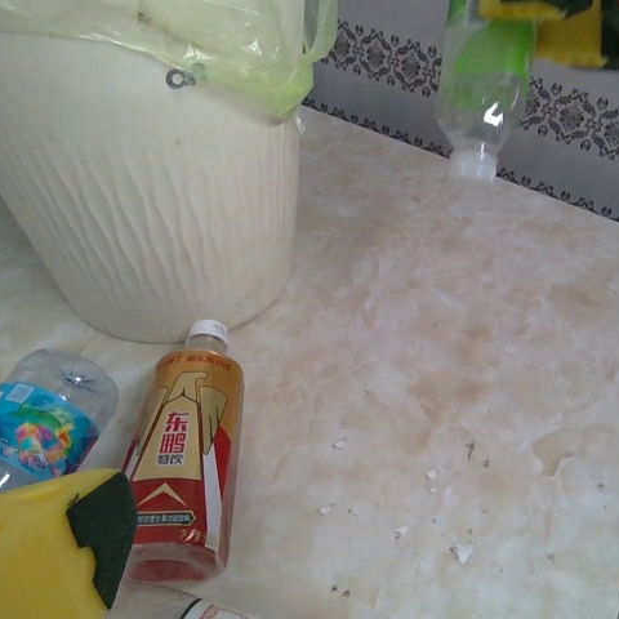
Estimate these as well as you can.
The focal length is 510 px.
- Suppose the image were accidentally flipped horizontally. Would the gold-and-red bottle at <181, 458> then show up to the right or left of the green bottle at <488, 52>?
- Right
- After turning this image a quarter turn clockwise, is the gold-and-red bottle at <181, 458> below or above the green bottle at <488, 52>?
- Above
